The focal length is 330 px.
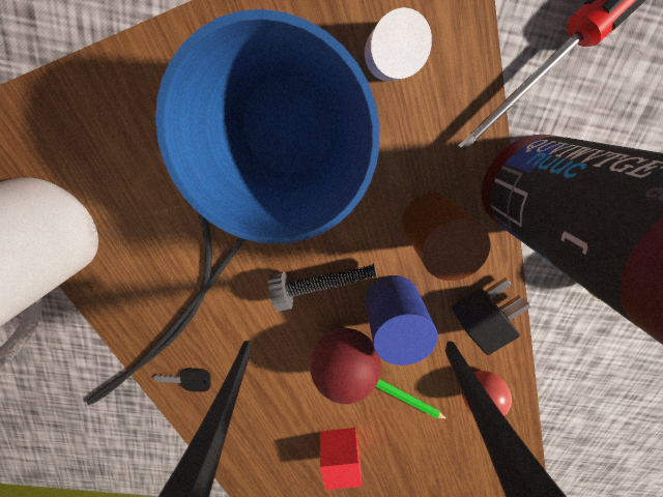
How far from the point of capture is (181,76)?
0.424 feet

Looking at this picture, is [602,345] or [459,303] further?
[602,345]

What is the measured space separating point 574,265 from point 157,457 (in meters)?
0.415

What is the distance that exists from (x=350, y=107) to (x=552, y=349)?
0.930 feet

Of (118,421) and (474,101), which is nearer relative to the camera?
(474,101)

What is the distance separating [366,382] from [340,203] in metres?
0.145

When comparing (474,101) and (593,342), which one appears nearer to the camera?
(474,101)

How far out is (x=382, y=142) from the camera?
218 millimetres

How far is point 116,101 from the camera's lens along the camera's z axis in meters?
0.205

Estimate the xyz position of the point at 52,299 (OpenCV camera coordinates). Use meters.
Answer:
(-0.225, 0.041, 0.265)

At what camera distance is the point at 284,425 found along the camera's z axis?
13.01 inches

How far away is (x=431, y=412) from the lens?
1.034 feet

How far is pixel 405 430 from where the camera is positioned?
33.7 centimetres

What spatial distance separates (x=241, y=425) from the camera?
329mm

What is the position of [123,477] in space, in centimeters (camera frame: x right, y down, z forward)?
(-22.9, 25.3, 36.2)

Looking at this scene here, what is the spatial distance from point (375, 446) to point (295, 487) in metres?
0.111

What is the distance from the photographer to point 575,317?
281 mm

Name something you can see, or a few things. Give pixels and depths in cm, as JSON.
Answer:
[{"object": "ball", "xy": [345, 366], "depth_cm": 23.4}, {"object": "cup", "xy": [267, 126], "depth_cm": 20.9}, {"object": "cap", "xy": [398, 45], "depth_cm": 16.8}, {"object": "charger", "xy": [489, 317], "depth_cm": 23.7}, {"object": "cylinder", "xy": [399, 321], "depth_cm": 21.5}, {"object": "bolt", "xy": [287, 289], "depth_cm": 24.2}]
